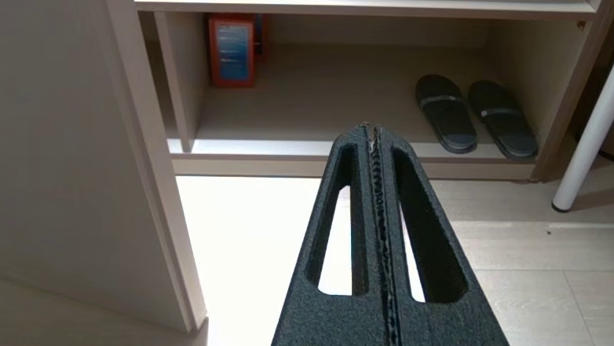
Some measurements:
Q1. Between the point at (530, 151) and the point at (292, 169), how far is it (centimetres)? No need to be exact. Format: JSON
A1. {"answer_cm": 53}

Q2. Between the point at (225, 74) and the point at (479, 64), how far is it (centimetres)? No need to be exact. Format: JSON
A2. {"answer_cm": 67}

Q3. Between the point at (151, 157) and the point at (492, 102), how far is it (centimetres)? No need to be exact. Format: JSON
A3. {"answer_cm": 88}

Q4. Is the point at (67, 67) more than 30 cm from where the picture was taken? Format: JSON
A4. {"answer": true}

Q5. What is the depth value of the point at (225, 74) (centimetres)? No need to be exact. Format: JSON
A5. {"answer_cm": 128}

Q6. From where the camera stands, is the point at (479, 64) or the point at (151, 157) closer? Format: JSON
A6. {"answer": "point at (151, 157)"}

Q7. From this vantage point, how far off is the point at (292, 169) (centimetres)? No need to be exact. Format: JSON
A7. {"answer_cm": 116}

